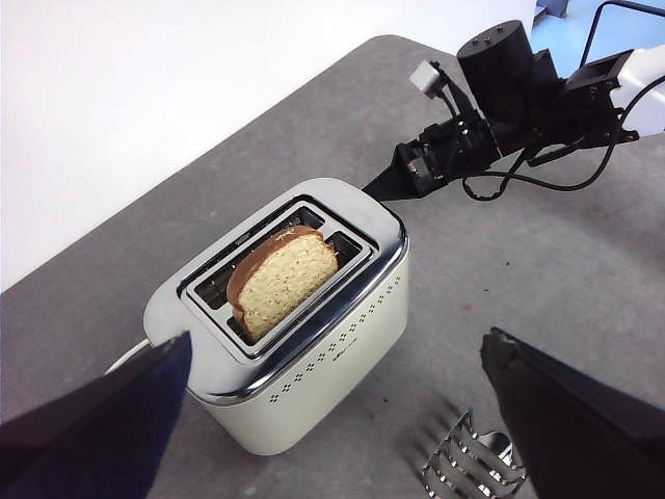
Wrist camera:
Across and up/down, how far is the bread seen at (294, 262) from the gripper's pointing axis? Left: 40 millimeters, then down: 83 millimeters.
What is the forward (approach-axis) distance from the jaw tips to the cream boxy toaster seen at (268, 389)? 209 millimeters.
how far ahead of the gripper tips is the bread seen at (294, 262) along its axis 269 millimeters.
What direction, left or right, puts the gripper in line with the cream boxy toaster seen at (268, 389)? Left.
